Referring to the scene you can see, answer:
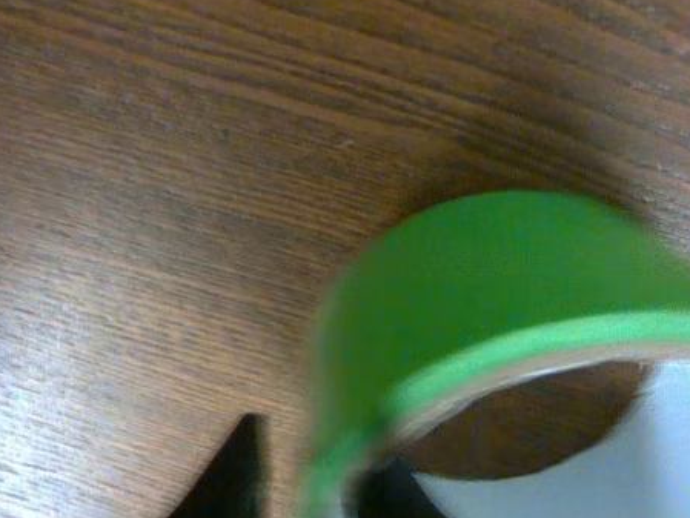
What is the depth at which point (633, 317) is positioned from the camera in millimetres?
65

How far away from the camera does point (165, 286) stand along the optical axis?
11.8 centimetres

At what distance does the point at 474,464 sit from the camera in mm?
138

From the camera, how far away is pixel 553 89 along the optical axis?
10.1 centimetres

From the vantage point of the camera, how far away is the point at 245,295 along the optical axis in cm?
11.9

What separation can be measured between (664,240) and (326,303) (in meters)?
0.08

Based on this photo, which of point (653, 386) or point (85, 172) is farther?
point (653, 386)

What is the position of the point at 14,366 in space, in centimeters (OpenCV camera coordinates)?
(-8.9, 2.9, 12.7)

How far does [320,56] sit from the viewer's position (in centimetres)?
9.8

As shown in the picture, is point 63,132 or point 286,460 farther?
point 286,460

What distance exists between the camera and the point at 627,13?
0.314ft

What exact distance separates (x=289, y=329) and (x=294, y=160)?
0.137 ft

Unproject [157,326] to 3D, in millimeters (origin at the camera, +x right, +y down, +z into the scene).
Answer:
(-47, 17, 122)

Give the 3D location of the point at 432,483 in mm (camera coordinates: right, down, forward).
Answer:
(24, 62, 140)

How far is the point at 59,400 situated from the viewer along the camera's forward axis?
0.13m

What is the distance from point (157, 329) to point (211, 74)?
0.06 metres

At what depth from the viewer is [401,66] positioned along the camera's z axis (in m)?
0.10

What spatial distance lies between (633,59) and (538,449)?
9.7 cm

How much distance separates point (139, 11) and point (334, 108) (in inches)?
1.67

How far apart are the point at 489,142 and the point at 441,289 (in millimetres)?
41
